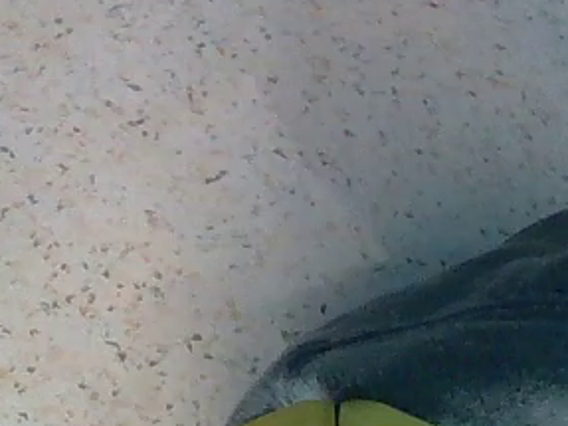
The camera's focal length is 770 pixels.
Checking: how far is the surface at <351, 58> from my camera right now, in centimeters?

27.9 cm

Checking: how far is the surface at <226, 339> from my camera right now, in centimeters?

26.1 cm

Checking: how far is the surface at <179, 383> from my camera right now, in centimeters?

25.7 cm

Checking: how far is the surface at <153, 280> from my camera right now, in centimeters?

26.0 cm

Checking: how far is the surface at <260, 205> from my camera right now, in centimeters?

26.8 cm

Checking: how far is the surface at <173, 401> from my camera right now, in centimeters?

25.6 cm

